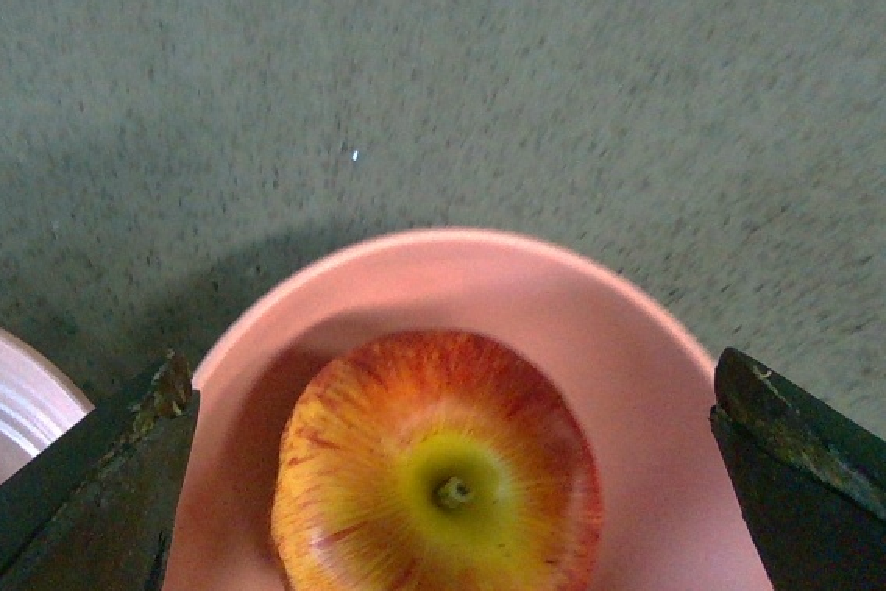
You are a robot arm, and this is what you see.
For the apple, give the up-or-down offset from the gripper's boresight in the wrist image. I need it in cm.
3.1 down
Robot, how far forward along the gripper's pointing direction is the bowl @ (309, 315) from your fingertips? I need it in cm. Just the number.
3.5
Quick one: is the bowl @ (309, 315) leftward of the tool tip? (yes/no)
yes
